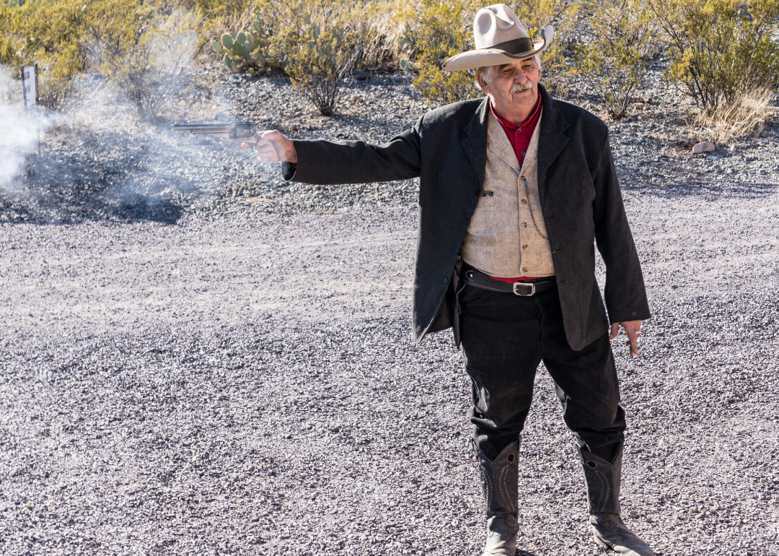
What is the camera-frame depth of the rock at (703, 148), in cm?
924.2
